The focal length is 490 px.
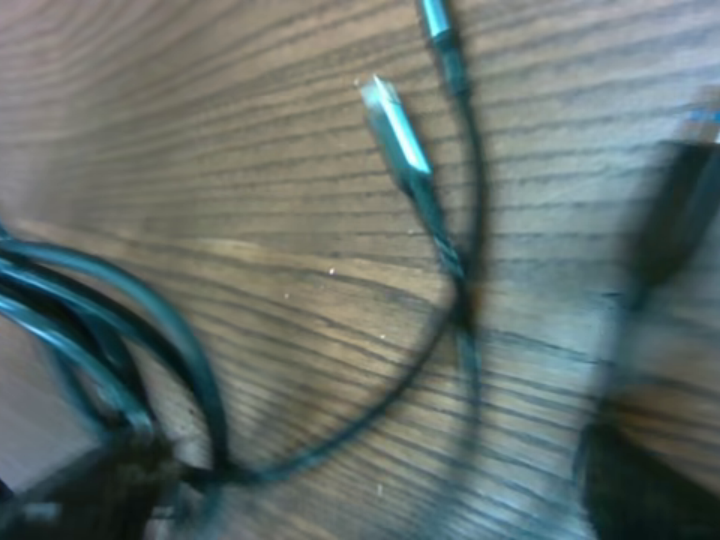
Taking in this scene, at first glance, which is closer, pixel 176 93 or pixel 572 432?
pixel 572 432

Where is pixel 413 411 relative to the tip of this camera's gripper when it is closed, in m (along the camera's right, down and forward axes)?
(0.011, 0.005, 0.040)

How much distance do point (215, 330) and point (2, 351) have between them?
0.16m

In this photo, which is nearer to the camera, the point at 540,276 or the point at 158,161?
the point at 540,276

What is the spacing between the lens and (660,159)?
0.10 m

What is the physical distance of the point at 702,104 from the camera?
0.331ft

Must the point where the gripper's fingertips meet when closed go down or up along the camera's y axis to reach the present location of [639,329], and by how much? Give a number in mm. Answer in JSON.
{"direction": "up", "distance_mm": 21}

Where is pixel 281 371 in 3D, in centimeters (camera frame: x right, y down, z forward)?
(-2.6, 3.3, 16.1)

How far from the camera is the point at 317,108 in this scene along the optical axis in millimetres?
157

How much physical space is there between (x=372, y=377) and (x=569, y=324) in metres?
0.06

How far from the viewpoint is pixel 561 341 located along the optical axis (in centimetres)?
11.4

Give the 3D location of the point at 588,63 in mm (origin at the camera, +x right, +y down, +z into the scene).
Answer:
(55, -50, 114)

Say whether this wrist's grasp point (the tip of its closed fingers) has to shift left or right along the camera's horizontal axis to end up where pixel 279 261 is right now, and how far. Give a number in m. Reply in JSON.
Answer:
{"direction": "left", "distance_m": 0.030}

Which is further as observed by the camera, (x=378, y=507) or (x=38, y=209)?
(x=38, y=209)

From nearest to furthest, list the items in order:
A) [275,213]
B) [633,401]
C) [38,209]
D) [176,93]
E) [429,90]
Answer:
[633,401] → [429,90] → [275,213] → [176,93] → [38,209]

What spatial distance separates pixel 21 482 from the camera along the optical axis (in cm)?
24.6

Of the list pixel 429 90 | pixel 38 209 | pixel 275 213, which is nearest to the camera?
pixel 429 90

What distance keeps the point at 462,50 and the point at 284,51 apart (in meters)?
0.07

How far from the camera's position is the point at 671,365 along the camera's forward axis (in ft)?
0.34

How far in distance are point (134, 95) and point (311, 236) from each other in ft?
0.38

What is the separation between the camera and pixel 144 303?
200 mm

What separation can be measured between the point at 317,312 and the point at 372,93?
69 millimetres

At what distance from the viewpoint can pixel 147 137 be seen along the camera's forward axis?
20.4cm

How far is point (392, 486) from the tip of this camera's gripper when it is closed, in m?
0.05

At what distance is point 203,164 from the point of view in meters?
0.18

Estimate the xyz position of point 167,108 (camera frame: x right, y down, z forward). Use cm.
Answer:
(-7.8, -6.5, 19.9)

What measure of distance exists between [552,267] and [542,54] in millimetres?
54
